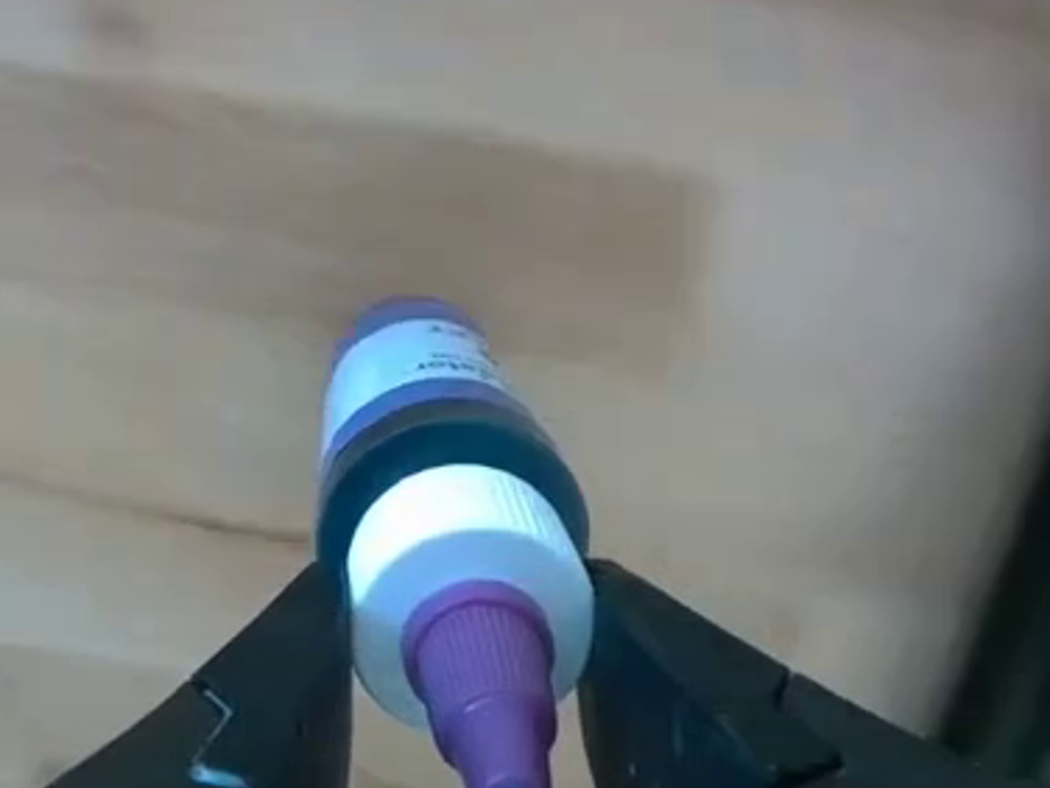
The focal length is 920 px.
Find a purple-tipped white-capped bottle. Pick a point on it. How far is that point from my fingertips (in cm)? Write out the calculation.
Where the fingertips would meet: at (483, 616), depth: about 10.9 cm
Purple-tipped white-capped bottle: at (450, 507), depth: about 9.5 cm
Forward = object depth - fingertip depth = 9.5 - 10.9 = -1.4 cm
Right of the fingertips: about -0.5 cm
Down from the fingertips: about -1.4 cm
Total distance = sqrt(forward^2 + right^2 + down^2) = sqrt((-1.4)^2 + (-0.5)^2 + (-1.4)^2) = 2.0 cm
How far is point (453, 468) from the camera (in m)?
0.101
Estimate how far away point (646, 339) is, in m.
0.196
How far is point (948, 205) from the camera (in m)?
0.185
